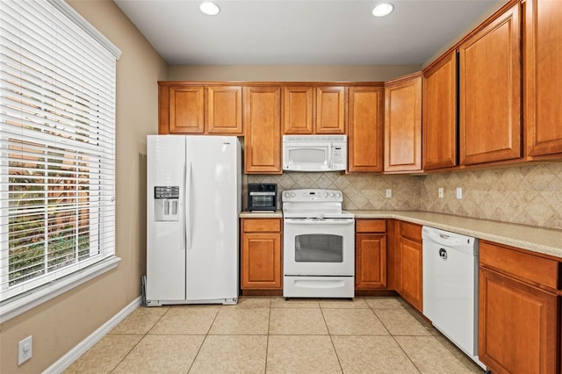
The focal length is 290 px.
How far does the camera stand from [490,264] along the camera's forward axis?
1698 millimetres

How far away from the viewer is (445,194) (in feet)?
10.2

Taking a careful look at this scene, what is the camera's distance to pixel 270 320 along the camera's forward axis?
2.56 m

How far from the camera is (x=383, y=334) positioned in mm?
2301

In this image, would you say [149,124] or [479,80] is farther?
[149,124]

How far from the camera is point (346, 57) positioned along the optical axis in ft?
11.2

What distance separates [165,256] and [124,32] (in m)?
2.08

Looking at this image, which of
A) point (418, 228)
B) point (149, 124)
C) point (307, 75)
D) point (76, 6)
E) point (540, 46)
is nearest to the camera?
point (540, 46)

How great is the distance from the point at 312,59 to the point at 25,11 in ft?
8.65

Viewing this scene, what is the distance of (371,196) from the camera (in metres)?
3.68

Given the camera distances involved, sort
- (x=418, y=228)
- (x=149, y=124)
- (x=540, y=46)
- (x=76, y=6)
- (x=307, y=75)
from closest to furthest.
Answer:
1. (x=540, y=46)
2. (x=76, y=6)
3. (x=418, y=228)
4. (x=149, y=124)
5. (x=307, y=75)

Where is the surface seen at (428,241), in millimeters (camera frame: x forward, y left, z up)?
(2354, -1204, -449)

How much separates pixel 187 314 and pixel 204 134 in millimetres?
1936

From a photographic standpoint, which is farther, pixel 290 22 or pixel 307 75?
pixel 307 75

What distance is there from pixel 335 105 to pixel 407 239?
5.53ft

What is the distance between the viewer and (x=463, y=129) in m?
2.32

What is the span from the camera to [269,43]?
3062mm

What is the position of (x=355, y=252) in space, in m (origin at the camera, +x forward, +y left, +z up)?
(3.05, -0.79, -0.70)

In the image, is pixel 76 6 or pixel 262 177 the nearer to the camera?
pixel 76 6

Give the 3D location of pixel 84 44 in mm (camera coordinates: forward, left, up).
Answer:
(2041, 1394, 1013)

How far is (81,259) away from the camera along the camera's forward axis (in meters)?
2.06

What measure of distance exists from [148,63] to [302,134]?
1.83 metres

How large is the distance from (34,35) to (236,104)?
1943 mm
